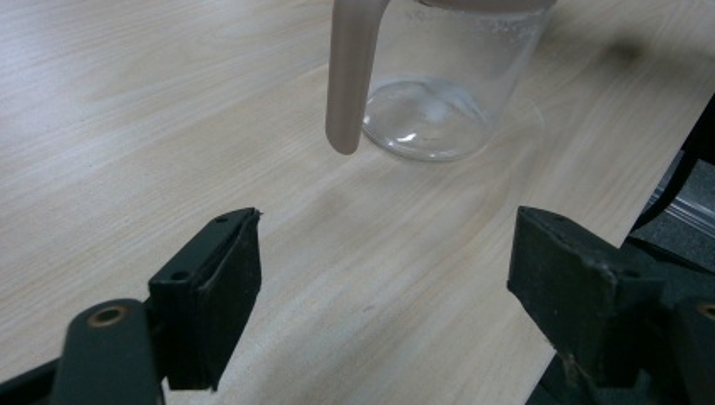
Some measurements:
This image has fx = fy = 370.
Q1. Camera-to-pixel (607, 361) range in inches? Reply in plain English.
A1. The estimated depth of pixel (607, 361) from the camera is 2.6 inches.

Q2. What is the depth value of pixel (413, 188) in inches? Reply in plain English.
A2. The distance between the camera and pixel (413, 188) comes out to 7.2 inches.

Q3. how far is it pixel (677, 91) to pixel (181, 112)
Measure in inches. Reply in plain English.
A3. The vector from pixel (677, 91) to pixel (181, 112) has a length of 13.6 inches.

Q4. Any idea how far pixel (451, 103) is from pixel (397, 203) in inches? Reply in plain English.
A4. Pixel (451, 103) and pixel (397, 203) are 2.0 inches apart.

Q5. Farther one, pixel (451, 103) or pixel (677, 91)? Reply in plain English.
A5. Depth comparison of pixel (451, 103) and pixel (677, 91): the farther is pixel (677, 91).

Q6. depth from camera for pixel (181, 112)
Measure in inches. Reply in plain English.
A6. In this image, the depth of pixel (181, 112) is roughly 7.9 inches.

